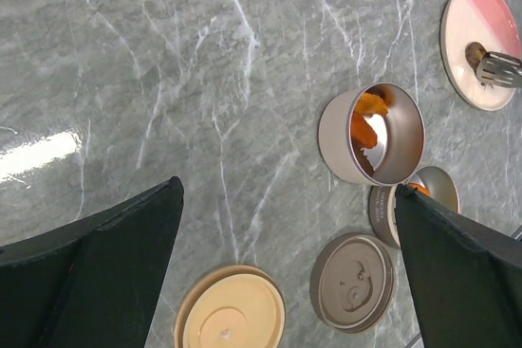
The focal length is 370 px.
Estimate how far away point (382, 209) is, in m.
0.445
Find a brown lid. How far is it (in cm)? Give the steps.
Position in the image: (353, 272)
Edge pixels: (352, 233), (352, 332)
Apparent size = 332 − 233 = 99 px
Physical size ≈ 11.9 cm
Distance = focal length × physical size / apparent size = 370 × 11.9 / 99 = 44.5 cm
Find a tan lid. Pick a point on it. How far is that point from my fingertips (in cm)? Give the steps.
Where the fingertips would meet: at (287, 190), depth ≈ 14.9 cm
Tan lid: at (229, 331), depth ≈ 36.1 cm
Ahead = object depth − fingertip depth = 36.1 − 14.9 = 21.2 cm
Right of the fingertips ≈ -6.6 cm
Down from the fingertips ≈ 16.3 cm
Total distance = √(ahead² + right² + down²) = √(21.2² + (-6.6)² + 16.3²) = 27.5 cm
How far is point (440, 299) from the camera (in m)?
0.100
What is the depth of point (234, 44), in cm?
38.7
